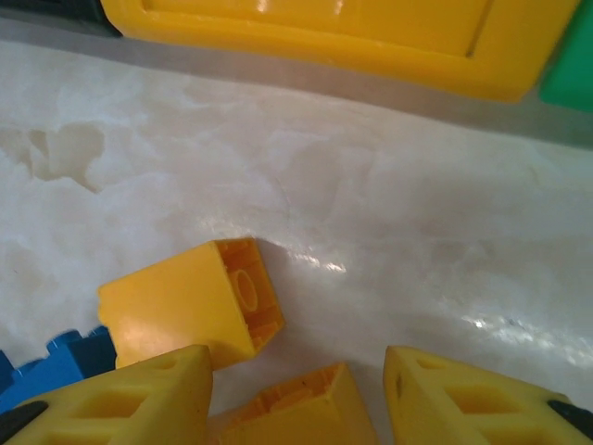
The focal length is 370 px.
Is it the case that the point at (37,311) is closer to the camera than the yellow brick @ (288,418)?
No.
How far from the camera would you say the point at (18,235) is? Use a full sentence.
The depth of the point at (18,235) is 153 millimetres.
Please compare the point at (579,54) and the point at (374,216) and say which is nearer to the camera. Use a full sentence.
Of the point at (579,54) and the point at (374,216), the camera is closer to the point at (579,54).
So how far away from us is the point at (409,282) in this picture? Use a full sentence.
The distance from the camera to the point at (409,282) comes out to 114 millimetres.
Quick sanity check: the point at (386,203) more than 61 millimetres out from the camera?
Yes.
